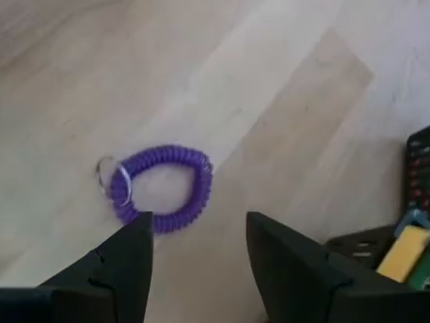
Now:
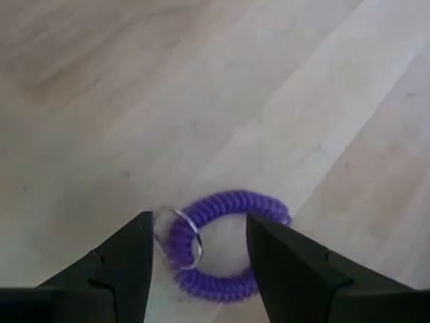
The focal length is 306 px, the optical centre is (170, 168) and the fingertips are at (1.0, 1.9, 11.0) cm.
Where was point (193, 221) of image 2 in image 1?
[130, 170]
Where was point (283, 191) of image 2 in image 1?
[208, 145]
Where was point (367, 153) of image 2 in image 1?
[284, 112]
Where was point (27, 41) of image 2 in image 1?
out of view
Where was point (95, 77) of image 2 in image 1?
[44, 62]
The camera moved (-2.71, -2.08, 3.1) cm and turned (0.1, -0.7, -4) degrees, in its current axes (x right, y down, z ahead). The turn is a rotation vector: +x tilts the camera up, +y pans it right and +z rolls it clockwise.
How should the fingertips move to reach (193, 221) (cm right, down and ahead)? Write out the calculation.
Same point in image 1: (130, 170)
Lens distortion: small
With the camera's turn undone = (130, 170) rotated by (-0.1, 0.7, 4) degrees = (134, 168)
Disparity in x = 134 - 193 = -59 px
Pixels from centre = 134 - 170 = -36 px
Depth = (focal length × move right - pixels from centre × move ahead) / disparity = (306 × (-2.71) - (-36) × 3.1) / (-59) = (-829.26 - (-111.6)) / (-59) = -717.66 / (-59) = 12.2 cm
Right of the camera = (x - centre x) × depth / focal length = (193 - 170) × 12.2 / 306 = 0.9 cm
Down from the camera = (y - centre y) × depth / focal length = (221 - 168) × 12.2 / 306 = 2.1 cm
From the fingertips = (right, down, depth) - fingertips = (0.9, 2.1, 12.2) - (1.0, 1.9, 11.0) = (-0.1, 0.2, 1.2) cm
Between the fingers? maybe
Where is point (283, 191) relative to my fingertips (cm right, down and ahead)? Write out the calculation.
Same point in image 1: (208, 145)
Lens distortion: small
With the camera's turn undone = (208, 145) rotated by (-0.1, 0.7, 4) degrees = (213, 148)
Disparity in x = 213 - 283 = -70 px
Pixels from centre = 213 - 170 = 43 px
Depth = (focal length × move right - pixels from centre × move ahead) / disparity = (306 × (-2.71) - 43 × 3.1) / (-70) = (-829.26 - 133.3) / (-70) = -962.56 / (-70) = 13.8 cm
Right of the camera = (x - centre x) × depth / focal length = (283 - 170) × 13.8 / 306 = 5.1 cm
Down from the camera = (y - centre y) × depth / focal length = (191 - 168) × 13.8 / 306 = 1.0 cm
From the fingertips = (right, down, depth) - fingertips = (5.1, 1.0, 13.8) - (1.0, 1.9, 11.0) = (4.1, -0.9, 2.8) cm
Between the fingers? no
